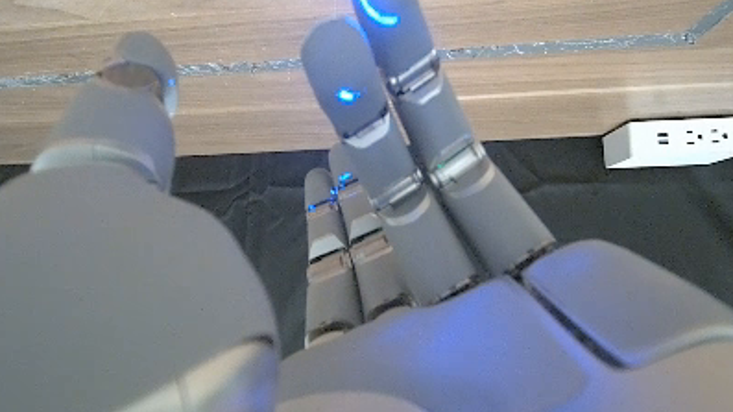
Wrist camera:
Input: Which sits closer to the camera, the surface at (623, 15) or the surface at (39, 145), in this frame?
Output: surface at (623, 15)
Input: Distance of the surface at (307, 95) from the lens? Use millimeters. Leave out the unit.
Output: 409
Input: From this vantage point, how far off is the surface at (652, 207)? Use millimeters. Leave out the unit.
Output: 551
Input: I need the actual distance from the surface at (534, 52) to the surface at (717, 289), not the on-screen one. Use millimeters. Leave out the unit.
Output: 427
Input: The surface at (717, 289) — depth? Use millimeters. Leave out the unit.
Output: 519
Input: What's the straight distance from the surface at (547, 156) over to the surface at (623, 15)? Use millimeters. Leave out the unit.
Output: 308
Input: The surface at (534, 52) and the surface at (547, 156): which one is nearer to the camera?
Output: surface at (534, 52)
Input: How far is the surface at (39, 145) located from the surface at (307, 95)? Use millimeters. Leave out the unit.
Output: 386
